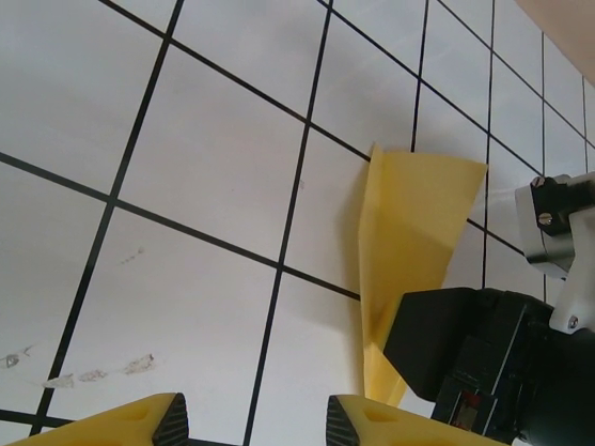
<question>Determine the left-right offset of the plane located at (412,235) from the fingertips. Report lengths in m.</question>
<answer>Close to 0.115 m to the right.</answer>
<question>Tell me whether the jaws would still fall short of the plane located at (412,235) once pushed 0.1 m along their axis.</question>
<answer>yes</answer>
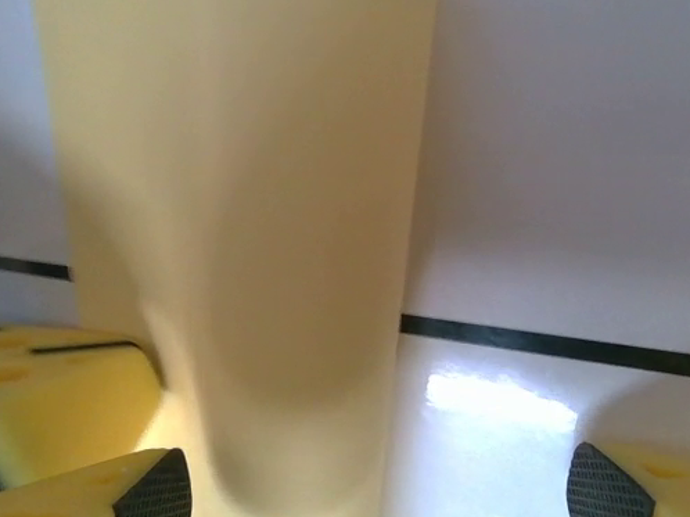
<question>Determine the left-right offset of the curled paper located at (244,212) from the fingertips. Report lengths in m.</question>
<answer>Close to 0.025 m to the left.</answer>
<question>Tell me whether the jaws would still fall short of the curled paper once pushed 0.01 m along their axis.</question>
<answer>yes</answer>
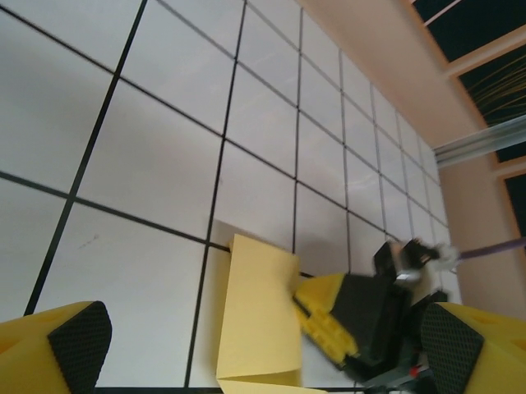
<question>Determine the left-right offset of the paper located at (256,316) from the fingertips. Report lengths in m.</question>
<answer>Close to 0.006 m to the left.</answer>
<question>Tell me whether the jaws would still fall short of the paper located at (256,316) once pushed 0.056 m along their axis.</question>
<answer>yes</answer>
